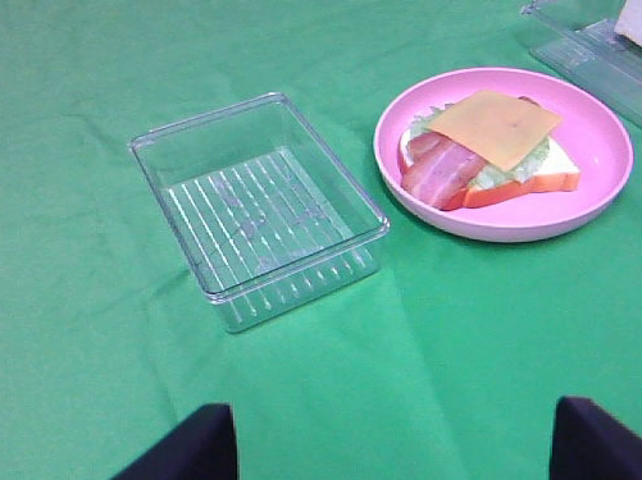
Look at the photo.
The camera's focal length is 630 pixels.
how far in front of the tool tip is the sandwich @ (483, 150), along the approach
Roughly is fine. 0.41 m in the pointing direction.
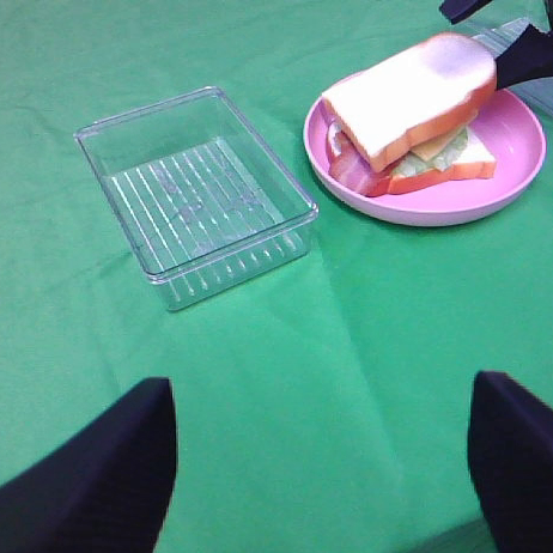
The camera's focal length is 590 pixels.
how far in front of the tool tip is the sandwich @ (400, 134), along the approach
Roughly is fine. 0.37 m in the pointing direction.
